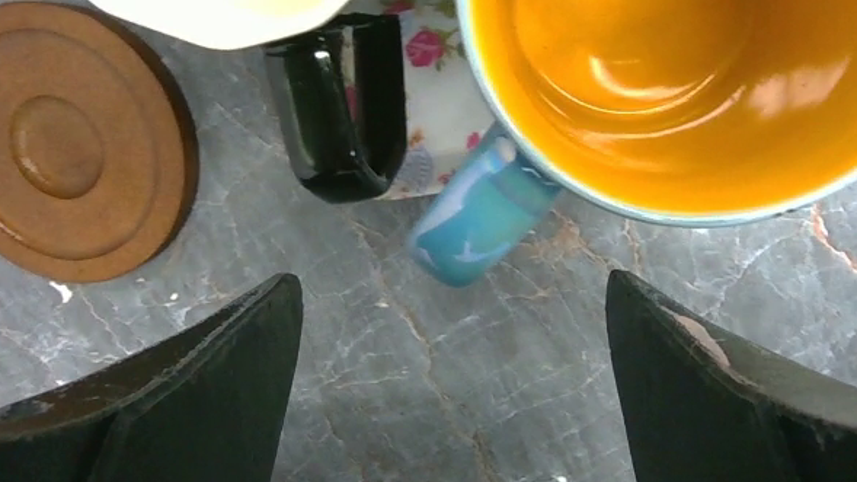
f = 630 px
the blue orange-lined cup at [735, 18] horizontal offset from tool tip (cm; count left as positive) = -8.7
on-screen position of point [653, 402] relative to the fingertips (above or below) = below
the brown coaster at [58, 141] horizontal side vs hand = left
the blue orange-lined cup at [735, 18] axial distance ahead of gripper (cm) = 8.6
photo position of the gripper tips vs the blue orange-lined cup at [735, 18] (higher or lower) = lower
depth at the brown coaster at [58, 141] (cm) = 24.4
